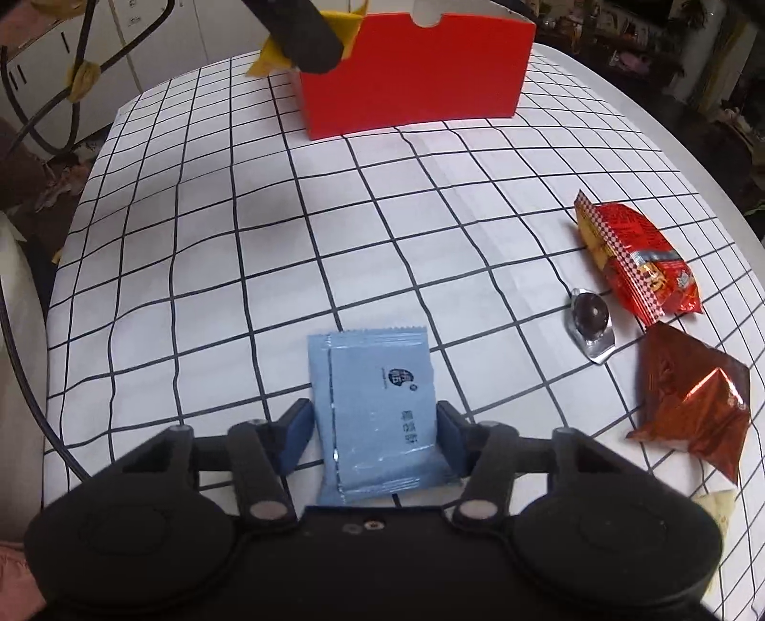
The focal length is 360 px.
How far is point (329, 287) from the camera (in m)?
0.200
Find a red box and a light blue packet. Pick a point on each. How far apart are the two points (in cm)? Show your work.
Red box: pixel (416, 77), depth: about 23.5 cm
Light blue packet: pixel (378, 406), depth: about 14.0 cm
Offset in the image plane: about 23.6 cm
Depth offset = 23.5 - 14.0 = 9.5 cm
Distance = sqrt(offset in the image plane^2 + depth offset^2) = sqrt(23.6^2 + 9.5^2) = 25.4 cm
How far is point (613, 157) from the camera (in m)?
0.280
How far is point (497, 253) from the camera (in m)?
0.214
